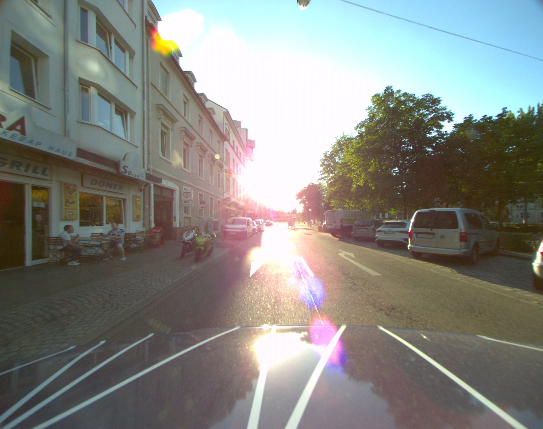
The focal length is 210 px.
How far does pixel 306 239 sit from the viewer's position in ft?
57.4

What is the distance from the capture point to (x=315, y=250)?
11.1 m

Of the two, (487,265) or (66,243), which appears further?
(487,265)

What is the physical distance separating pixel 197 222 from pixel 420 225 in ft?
51.8

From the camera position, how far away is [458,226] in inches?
239

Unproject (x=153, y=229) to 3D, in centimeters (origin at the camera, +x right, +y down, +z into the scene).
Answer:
(-601, 78, 1052)

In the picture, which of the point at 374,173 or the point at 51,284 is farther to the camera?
the point at 374,173

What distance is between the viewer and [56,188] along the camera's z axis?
6694 millimetres

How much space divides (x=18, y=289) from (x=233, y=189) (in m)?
27.6

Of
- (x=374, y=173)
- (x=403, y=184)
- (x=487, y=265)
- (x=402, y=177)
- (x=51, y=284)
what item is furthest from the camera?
(x=374, y=173)

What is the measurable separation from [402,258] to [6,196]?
58.6 feet

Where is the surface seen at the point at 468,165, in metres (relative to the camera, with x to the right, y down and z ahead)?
(12.05, -2.99, 12.46)

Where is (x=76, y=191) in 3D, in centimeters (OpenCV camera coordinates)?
(-691, -81, 743)

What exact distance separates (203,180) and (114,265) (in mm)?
13278

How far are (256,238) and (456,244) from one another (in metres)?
14.2

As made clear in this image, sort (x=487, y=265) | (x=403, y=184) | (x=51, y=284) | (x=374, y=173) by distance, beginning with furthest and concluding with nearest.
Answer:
(x=374, y=173)
(x=403, y=184)
(x=487, y=265)
(x=51, y=284)

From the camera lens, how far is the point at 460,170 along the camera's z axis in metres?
13.0

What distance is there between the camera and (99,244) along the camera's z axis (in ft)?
23.4

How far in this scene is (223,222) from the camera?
25.8 m

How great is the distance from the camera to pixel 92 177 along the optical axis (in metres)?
7.73

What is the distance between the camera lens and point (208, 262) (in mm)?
8180

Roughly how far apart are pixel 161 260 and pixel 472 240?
1092 centimetres

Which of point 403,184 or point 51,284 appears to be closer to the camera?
point 51,284
